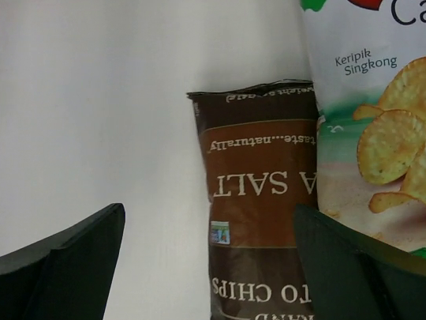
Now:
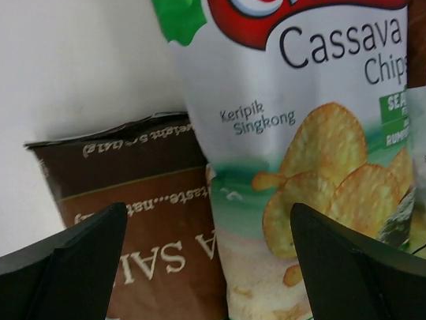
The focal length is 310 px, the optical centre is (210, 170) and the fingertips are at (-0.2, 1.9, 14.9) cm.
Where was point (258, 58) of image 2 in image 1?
[371, 16]
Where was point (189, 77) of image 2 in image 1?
[316, 34]
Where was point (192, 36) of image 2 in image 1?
[322, 4]
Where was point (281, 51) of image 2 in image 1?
[391, 11]
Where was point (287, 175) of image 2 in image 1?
[384, 109]
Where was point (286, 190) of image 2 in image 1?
[382, 121]
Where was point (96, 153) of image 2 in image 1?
[235, 100]
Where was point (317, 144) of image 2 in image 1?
[416, 89]
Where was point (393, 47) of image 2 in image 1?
out of view
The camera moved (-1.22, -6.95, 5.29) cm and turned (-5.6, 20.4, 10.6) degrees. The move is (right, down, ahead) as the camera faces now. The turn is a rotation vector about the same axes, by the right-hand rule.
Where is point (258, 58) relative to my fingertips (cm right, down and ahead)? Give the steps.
Same point in image 1: (371, 16)
Lens distortion: small
Without the rotation = (371, 16) rotated by (5.6, -20.4, -10.6) degrees = (223, -23)
Disparity in y = -23 - 58 = -81 px
Pixels from centre = -23 - 170 = -193 px
Depth = (focal length · move down - pixels from centre · move ahead) / disparity = (310 · (-6.95) - (-193) · 5.29) / (-81) = (-2154.5 - (-1020.97)) / (-81) = -1133.53 / (-81) = 14.0 cm
Right of the camera = (x - centre x) · depth / focal length = (258 - 210) · 14.0 / 310 = 2.2 cm
Down from the camera = (y - centre y) · depth / focal length = (58 - 170) · 14.0 / 310 = -5.1 cm
From the fingertips = (right, down, depth) - fingertips = (2.2, -5.1, 14.0) - (-0.2, 1.9, 14.9) = (2.4, -7.0, -0.9) cm
Between the fingers? no
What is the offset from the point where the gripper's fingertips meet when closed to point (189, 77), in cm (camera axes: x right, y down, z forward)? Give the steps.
Same point in image 1: (316, 34)
Lens distortion: small
Without the rotation = (316, 34) rotated by (5.6, -20.4, -10.6) degrees = (175, -5)
Disparity in y = -5 - 77 = -82 px
Pixels from centre = -5 - 170 = -175 px
Depth = (focal length · move down - pixels from centre · move ahead) / disparity = (310 · (-6.95) - (-175) · 5.29) / (-82) = (-2154.5 - (-925.75)) / (-82) = -1228.75 / (-82) = 15.0 cm
Right of the camera = (x - centre x) · depth / focal length = (189 - 210) · 15.0 / 310 = -1.0 cm
Down from the camera = (y - centre y) · depth / focal length = (77 - 170) · 15.0 / 310 = -4.5 cm
From the fingertips = (right, down, depth) - fingertips = (-1.0, -4.5, 15.0) - (-0.2, 1.9, 14.9) = (-0.8, -6.4, 0.1) cm
Between the fingers? no
